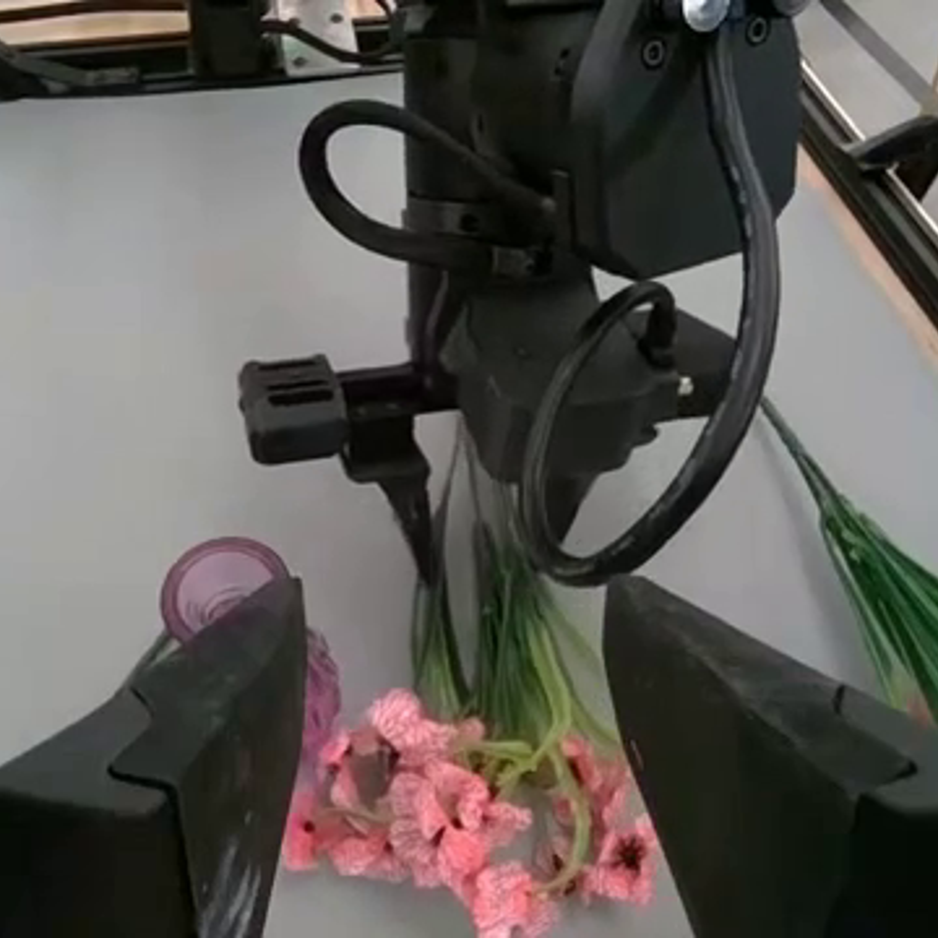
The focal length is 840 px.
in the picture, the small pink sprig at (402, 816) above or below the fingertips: below
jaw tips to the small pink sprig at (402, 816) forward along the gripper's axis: 13 centimeters
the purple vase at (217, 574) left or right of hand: left
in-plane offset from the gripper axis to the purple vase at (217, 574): left by 6 centimeters, down by 6 centimeters
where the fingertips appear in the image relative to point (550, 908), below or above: above
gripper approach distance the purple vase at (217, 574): 12 centimeters
